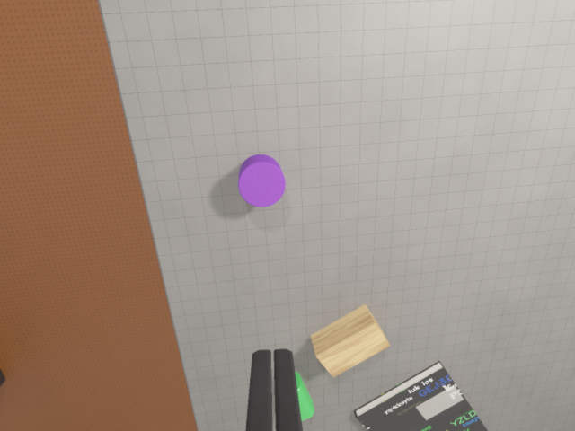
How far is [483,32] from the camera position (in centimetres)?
27.6

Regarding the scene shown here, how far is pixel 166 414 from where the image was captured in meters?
1.408

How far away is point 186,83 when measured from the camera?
264 mm

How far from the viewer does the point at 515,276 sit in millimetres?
378

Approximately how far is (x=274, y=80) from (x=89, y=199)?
0.966m

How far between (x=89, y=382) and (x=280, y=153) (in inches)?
56.36

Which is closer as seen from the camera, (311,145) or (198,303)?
(311,145)

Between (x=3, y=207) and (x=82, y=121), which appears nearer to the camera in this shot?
(x=82, y=121)

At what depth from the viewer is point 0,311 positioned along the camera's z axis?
113.8cm

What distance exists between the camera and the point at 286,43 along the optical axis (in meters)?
0.262

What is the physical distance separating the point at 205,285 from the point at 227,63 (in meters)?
0.204

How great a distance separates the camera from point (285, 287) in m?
0.348

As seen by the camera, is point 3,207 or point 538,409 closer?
point 538,409

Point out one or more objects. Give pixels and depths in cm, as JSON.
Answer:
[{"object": "cylinder", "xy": [260, 180], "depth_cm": 27.2}, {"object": "book", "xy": [420, 406], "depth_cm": 42.7}, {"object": "block", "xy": [349, 341], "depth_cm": 34.5}]

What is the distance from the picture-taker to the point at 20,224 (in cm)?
103.6

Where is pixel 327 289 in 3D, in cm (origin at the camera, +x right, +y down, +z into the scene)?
(4.2, 7.7, 35.5)

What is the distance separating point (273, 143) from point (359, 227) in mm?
118

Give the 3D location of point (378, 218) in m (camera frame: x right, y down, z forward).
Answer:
(0.088, 0.003, 0.330)
